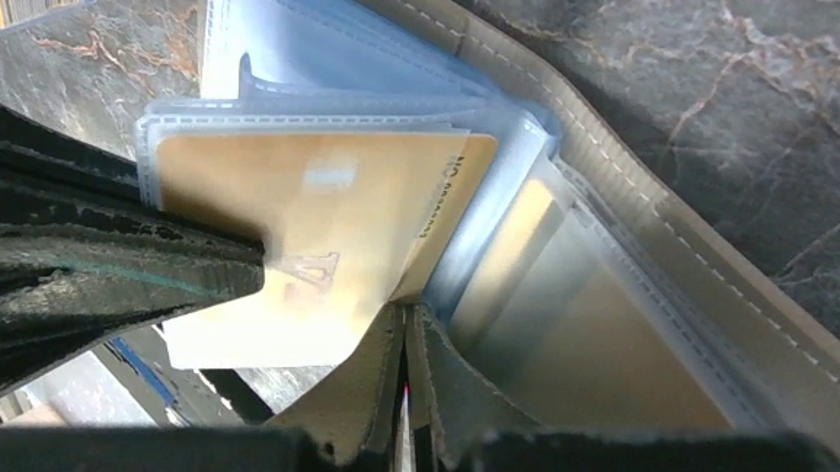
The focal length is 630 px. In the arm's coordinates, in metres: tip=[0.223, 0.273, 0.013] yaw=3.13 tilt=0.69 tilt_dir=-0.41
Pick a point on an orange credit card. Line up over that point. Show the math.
Orange credit card: pixel (331, 219)
Going straight down, the gripper lands at: (425, 298)
Offset right in the picture: about -0.002 m
Offset up in the picture: about 0.037 m
Picture right, in the arm's axes = (cos(yaw), sin(yaw)) = (cos(3.13), sin(3.13)) = (-1.000, 0.012)
Picture up, in the arm's axes = (-sin(yaw), cos(yaw)) = (-0.012, -1.000)
Move = offset right * picture right + offset up * picture up = -0.002 * (-1.000, 0.012) + 0.037 * (-0.012, -1.000) = (0.002, -0.037) m
New position = tip + move = (0.223, 0.273) + (0.002, -0.037) = (0.225, 0.236) m
Distance to move = sqrt(0.002^2 + (-0.037)^2) = 0.037 m
Lined up to begin with (within 0.02 m)? 0.037 >= 0.02, so no
